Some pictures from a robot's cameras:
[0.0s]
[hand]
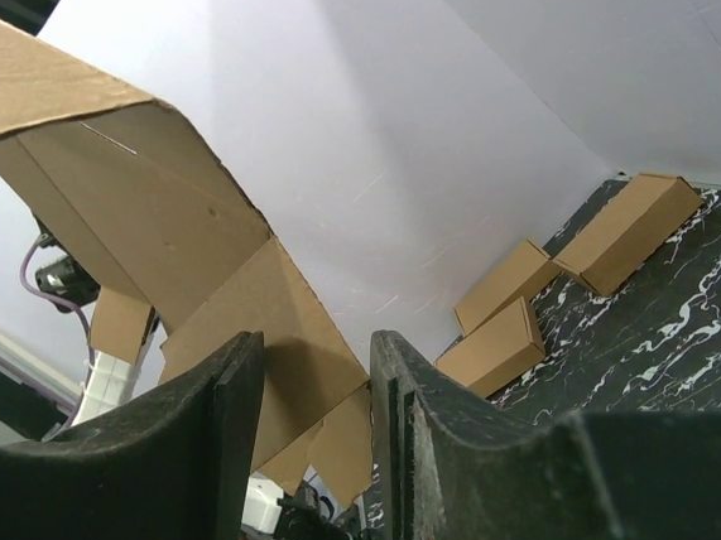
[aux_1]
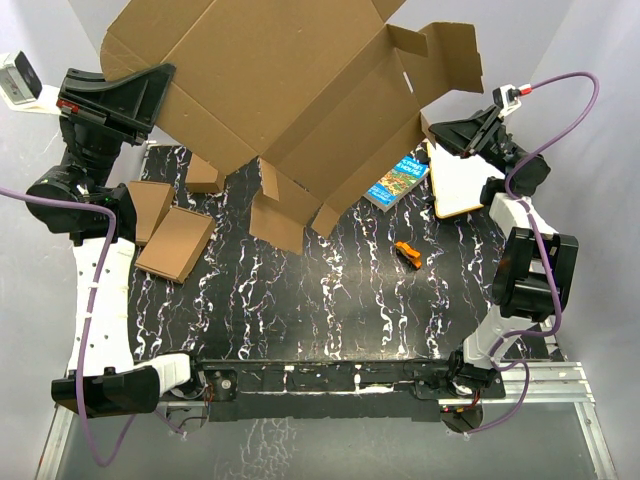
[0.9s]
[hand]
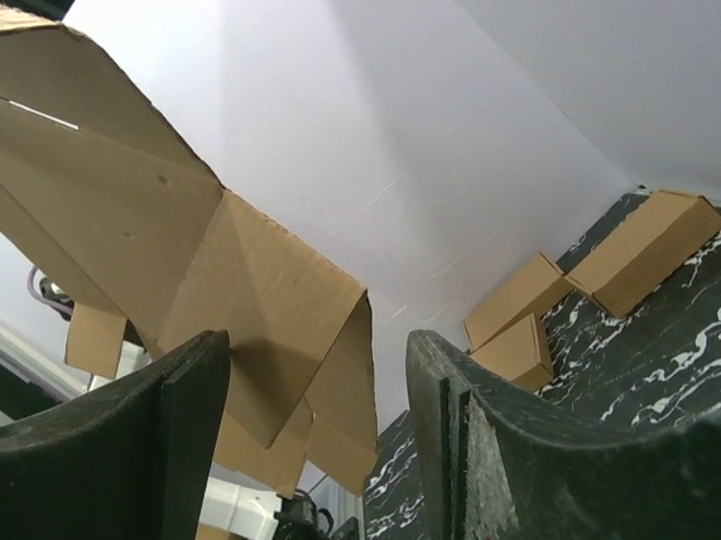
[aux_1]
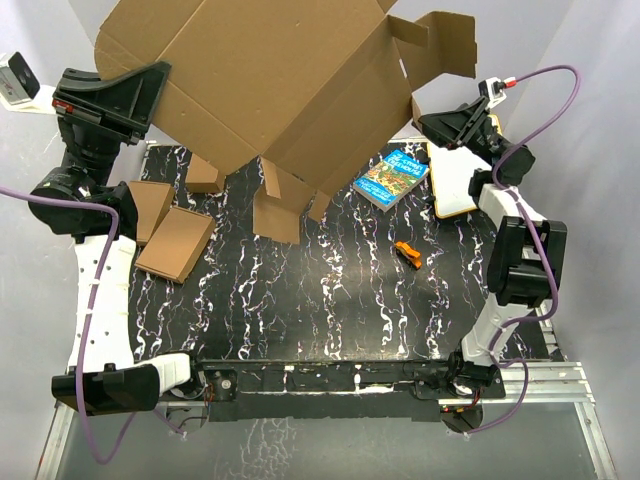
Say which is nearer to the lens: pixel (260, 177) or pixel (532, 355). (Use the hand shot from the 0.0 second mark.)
Pixel (532, 355).
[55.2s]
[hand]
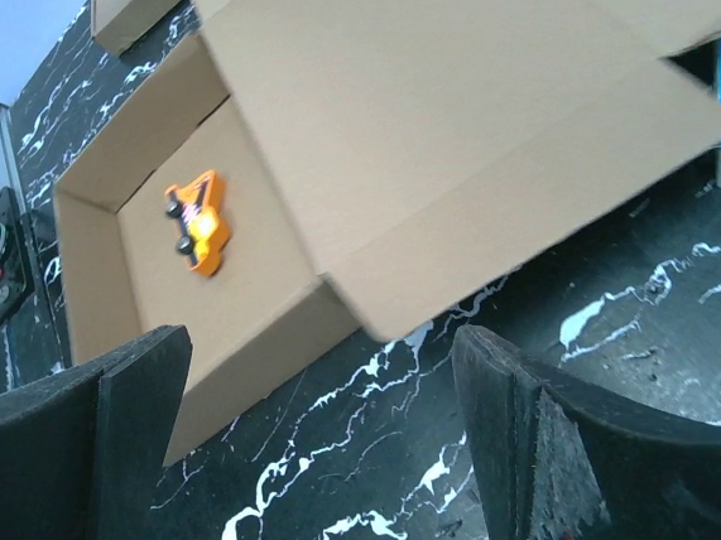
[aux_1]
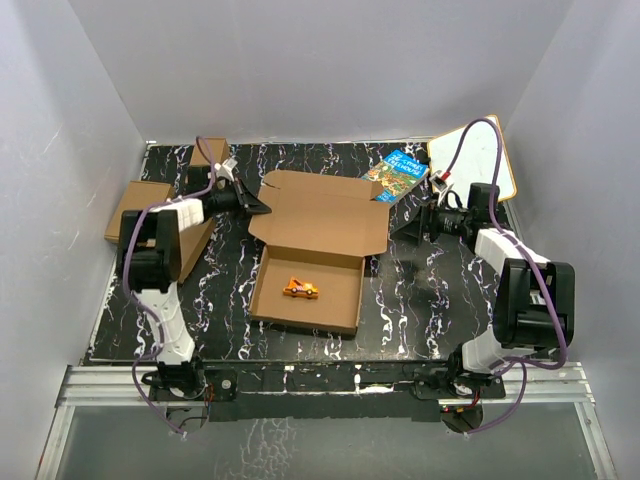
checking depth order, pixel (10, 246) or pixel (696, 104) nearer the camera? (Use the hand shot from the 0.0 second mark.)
Pixel (696, 104).
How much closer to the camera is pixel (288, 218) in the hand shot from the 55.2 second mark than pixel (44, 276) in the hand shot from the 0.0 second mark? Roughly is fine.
26 centimetres.
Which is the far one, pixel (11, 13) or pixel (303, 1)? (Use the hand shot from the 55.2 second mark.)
Pixel (11, 13).
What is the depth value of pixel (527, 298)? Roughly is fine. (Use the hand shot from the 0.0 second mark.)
86 centimetres.
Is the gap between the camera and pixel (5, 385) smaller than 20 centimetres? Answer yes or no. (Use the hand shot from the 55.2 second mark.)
No.
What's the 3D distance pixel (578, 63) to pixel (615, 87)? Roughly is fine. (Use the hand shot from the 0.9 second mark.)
6 centimetres.
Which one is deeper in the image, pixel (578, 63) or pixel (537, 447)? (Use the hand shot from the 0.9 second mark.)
Pixel (578, 63).
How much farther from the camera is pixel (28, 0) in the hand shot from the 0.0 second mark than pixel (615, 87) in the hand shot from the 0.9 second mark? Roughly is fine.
183 centimetres.
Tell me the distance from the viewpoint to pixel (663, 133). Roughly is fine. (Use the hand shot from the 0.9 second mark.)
70 centimetres.
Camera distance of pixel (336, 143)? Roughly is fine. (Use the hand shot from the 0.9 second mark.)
90 centimetres.
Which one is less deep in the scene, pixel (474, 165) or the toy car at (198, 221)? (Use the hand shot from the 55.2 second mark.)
Pixel (474, 165).
